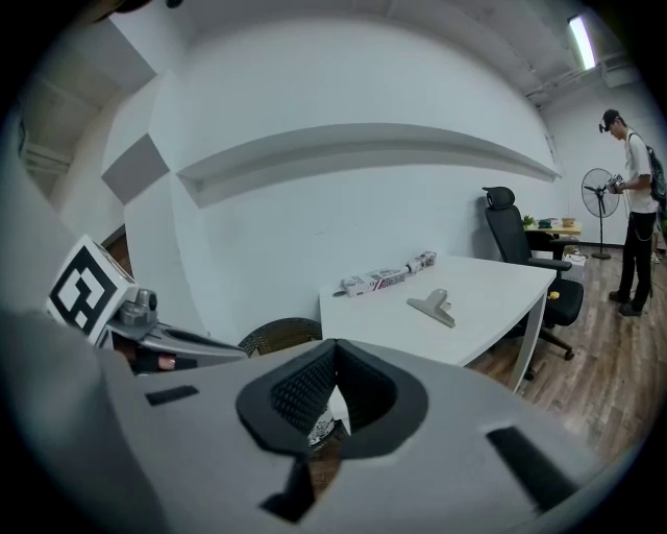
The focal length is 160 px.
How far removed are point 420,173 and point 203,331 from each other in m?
1.38

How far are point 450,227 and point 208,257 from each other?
1409mm

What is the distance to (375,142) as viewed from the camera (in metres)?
0.74

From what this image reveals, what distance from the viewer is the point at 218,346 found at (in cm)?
13.5

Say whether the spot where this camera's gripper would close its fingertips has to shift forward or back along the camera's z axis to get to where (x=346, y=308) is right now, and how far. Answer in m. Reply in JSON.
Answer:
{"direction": "forward", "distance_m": 0.436}

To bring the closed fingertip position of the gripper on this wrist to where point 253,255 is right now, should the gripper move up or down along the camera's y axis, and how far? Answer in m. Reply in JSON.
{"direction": "up", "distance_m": 0.091}

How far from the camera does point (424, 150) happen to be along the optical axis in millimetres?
786

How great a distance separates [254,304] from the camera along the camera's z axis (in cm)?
74.2

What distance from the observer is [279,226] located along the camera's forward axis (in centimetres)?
72.2

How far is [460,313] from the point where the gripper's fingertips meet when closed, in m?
0.39

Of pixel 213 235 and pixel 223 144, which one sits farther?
pixel 213 235

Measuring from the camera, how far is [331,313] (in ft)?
1.73

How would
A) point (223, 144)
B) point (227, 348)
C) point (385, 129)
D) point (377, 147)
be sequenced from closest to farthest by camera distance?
point (227, 348), point (223, 144), point (385, 129), point (377, 147)

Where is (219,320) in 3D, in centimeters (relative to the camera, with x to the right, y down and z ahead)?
(-57.2, 28.6, 65.1)

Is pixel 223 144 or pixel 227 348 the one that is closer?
pixel 227 348

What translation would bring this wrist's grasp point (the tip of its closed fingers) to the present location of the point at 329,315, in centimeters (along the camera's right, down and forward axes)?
(-1.1, 12.5, 40.8)

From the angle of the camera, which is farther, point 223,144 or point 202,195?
point 202,195

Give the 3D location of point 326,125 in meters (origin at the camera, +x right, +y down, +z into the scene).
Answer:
(-0.036, -0.585, 0.546)

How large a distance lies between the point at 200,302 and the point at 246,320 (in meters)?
0.26

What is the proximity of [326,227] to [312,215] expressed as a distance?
0.09m

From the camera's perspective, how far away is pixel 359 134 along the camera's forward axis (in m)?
0.65

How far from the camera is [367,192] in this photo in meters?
0.77

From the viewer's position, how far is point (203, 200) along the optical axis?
64.7cm

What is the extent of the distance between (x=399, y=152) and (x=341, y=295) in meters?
0.86

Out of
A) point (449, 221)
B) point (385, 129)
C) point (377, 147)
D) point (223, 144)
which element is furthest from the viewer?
point (449, 221)

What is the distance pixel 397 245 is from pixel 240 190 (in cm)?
86.5

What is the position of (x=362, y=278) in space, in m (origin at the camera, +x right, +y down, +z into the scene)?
(0.126, 0.075, 0.725)
